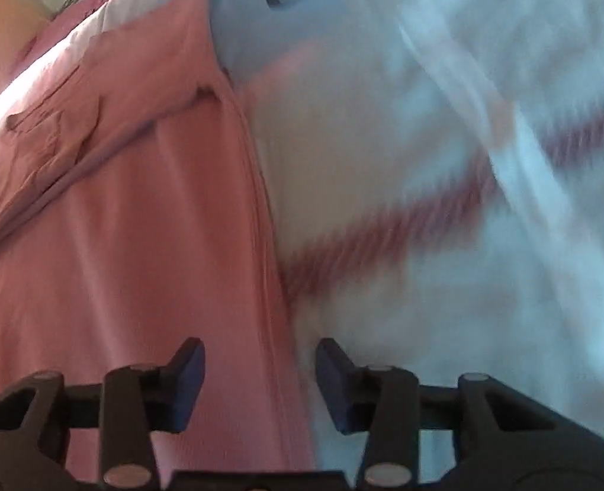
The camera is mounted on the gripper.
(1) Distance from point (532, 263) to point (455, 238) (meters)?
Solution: Approximately 0.03 m.
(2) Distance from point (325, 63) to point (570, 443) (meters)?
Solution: Approximately 0.24 m.
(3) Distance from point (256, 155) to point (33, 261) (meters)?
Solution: Approximately 0.19 m.
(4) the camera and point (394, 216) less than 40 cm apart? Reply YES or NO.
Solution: YES.
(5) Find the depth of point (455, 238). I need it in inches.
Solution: Approximately 7 in.
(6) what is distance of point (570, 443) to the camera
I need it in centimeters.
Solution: Approximately 6 cm.
